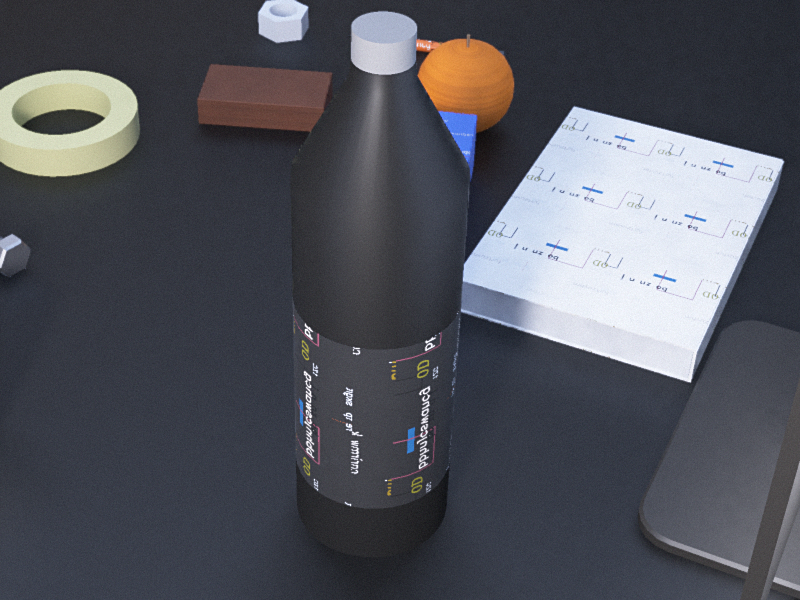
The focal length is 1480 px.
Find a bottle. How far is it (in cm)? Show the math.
Pixel: (377, 301)
Endpoints: (292, 284), (462, 284)
Span in the image = 462 − 292 = 170 px
True span ≈ 8.6 cm
Depth = focal length × true span ÷ span in the image = 1480 × 8.6 ÷ 170 = 74.9 cm
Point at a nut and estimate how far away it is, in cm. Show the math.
Pixel: (283, 20)
Endpoints: (259, 21), (307, 21)
Span in the image = 307 − 259 = 48 px
True span ≈ 4.2 cm
Depth = focal length × true span ÷ span in the image = 1480 × 4.2 ÷ 48 = 129.5 cm
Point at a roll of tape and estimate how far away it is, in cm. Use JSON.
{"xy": [73, 146], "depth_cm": 110.8}
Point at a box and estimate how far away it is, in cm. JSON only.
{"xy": [263, 97], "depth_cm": 117.1}
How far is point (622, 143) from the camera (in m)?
1.13
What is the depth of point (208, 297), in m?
1.01
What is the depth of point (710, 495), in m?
0.87
